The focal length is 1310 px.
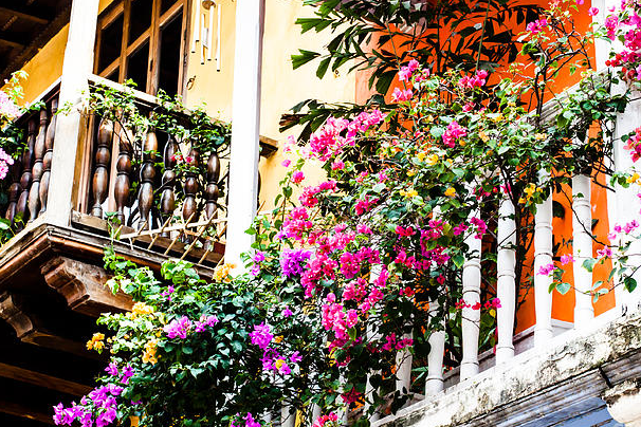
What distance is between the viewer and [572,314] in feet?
19.7

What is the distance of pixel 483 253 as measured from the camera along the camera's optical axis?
5203mm

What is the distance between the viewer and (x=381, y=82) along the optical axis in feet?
21.1

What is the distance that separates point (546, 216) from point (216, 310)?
55.1 inches

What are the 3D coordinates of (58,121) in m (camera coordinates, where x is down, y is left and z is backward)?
(-0.47, 1.32, -6.65)

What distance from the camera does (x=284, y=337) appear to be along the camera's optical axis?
503 centimetres

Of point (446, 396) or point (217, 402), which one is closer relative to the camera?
point (446, 396)

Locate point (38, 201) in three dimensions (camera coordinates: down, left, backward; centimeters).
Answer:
(-6, 144, -674)

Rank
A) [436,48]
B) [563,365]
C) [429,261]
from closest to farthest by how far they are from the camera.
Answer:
[563,365]
[429,261]
[436,48]

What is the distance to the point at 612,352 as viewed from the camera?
3.76 metres

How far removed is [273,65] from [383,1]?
2.43 m

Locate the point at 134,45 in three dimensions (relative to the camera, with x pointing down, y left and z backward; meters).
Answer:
(-1.29, 1.43, -10.16)

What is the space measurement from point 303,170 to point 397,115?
2.73m

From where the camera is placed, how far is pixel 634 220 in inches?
160

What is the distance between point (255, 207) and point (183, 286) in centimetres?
83

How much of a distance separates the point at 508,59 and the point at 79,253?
2.31 metres

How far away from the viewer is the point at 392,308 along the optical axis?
4.60 m

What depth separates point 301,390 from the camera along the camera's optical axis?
4.95m

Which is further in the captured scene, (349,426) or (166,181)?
(166,181)

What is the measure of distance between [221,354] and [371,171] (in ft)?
3.10

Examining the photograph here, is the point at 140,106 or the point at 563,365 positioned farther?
the point at 140,106

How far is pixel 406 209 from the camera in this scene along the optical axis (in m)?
4.57

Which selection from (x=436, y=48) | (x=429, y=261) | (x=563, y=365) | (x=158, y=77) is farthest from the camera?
(x=158, y=77)
